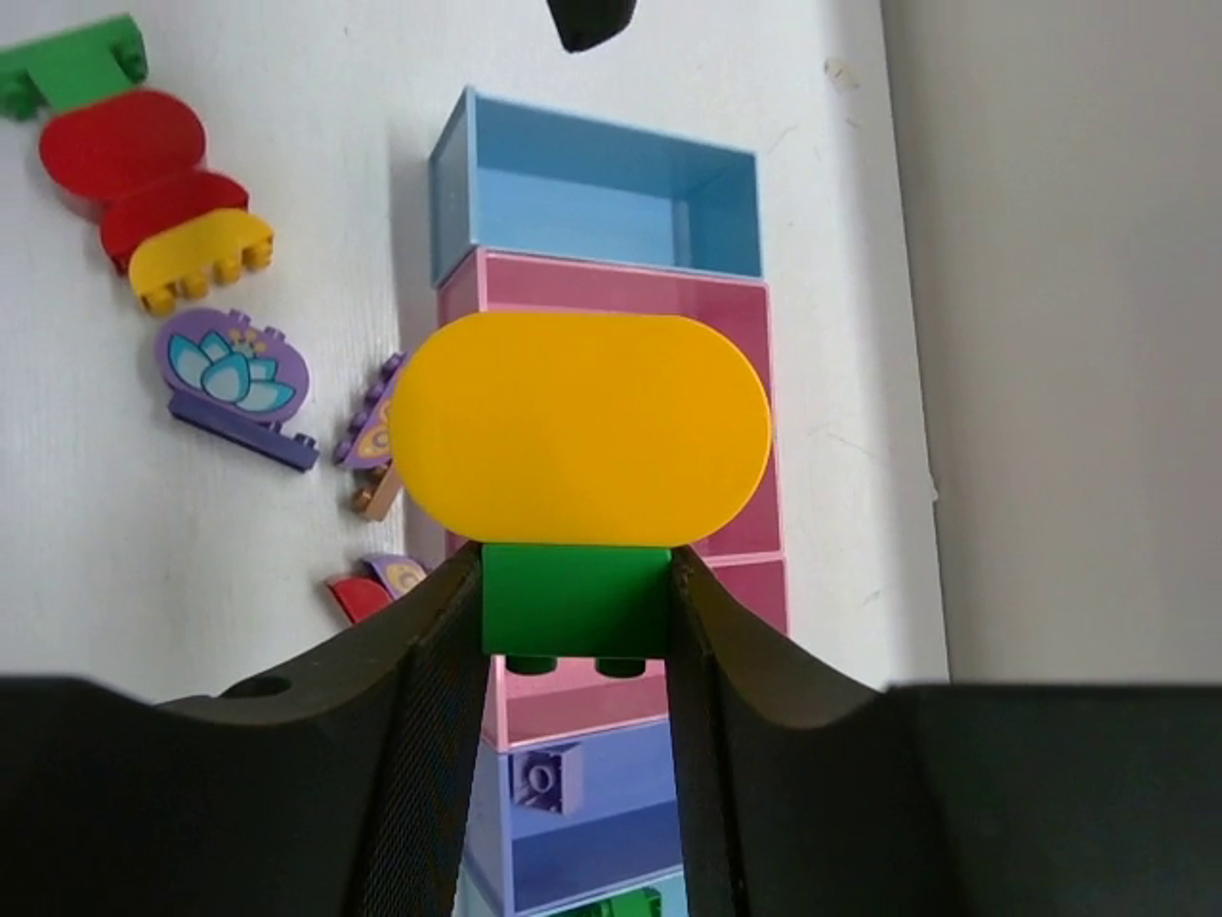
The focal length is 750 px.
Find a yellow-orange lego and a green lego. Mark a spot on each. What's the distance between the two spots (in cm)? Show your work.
Yellow-orange lego: pixel (562, 428), depth ~ 12.2 cm
Green lego: pixel (558, 600), depth ~ 12.6 cm
Gap in the image plane ~ 2.9 cm
Depth gap = 12.6 - 12.2 = 0.4 cm
Straight-line distance = sqrt(gap in the image plane**2 + depth gap**2) = sqrt(2.9**2 + 0.4**2) = 2.9 cm
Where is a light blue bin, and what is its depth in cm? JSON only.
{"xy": [527, 180], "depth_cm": 42.6}
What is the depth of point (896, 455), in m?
0.550
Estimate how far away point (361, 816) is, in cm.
6.6
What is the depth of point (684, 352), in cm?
12.1
